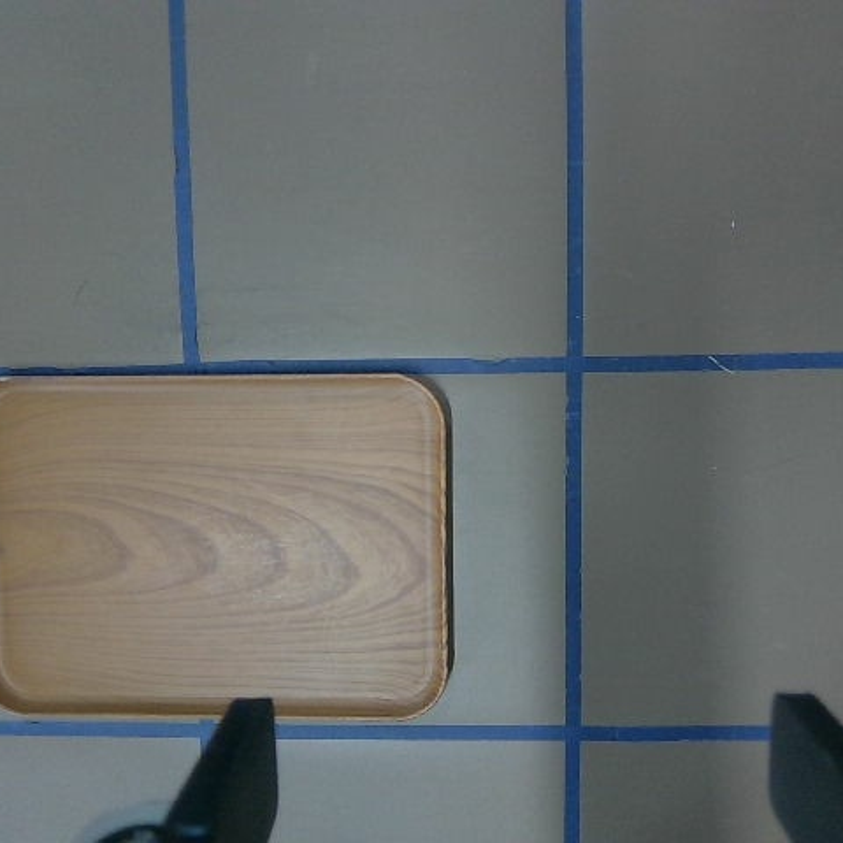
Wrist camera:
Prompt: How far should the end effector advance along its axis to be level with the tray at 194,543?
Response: roughly 36.6 cm

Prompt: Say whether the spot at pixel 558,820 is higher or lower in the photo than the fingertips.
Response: lower

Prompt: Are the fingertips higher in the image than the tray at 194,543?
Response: no

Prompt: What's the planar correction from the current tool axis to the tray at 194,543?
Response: 18.5 cm to the left; 6.2 cm down

